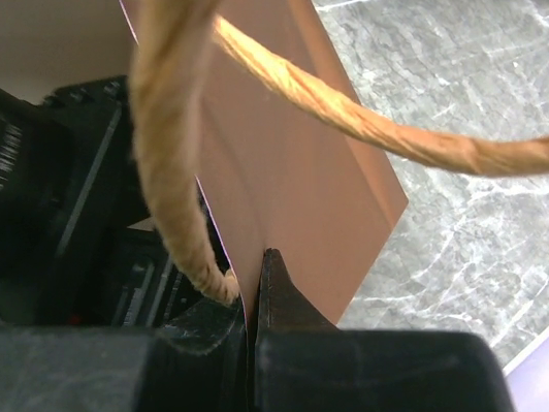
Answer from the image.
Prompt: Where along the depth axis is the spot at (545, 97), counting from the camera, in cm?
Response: About 42.1 cm.

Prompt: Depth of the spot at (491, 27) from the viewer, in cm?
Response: Close to 40.3 cm.

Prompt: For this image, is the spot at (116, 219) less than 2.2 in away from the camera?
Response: No.

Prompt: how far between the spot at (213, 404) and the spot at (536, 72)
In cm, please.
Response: roughly 48.6 cm

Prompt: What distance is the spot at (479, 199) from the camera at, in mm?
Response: The camera is 418 mm from the spot at (479, 199).

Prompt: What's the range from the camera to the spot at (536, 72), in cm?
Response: Around 41.7 cm.

